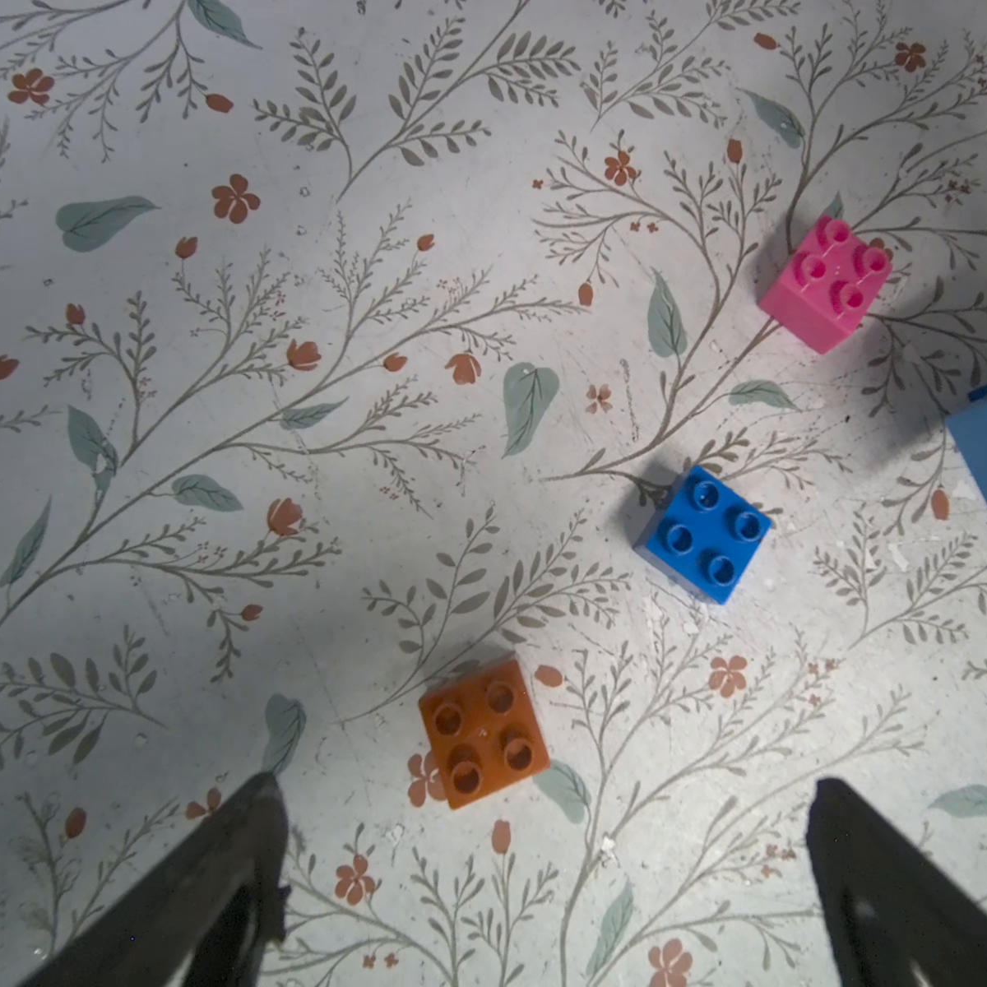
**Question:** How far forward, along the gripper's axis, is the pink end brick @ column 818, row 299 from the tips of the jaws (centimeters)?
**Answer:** approximately 14.0 centimeters

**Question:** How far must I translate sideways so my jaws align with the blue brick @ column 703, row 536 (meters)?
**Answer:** right 0.045 meters

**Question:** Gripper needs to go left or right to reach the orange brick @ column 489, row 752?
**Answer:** left

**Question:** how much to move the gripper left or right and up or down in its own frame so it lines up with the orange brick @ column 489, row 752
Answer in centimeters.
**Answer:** left 2.2 centimeters, then down 5.0 centimeters

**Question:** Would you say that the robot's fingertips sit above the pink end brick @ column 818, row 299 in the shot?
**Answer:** no

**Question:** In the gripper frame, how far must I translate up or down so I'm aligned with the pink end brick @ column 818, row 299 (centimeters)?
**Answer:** up 5.7 centimeters

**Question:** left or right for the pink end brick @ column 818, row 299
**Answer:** right

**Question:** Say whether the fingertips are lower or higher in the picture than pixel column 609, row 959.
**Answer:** higher

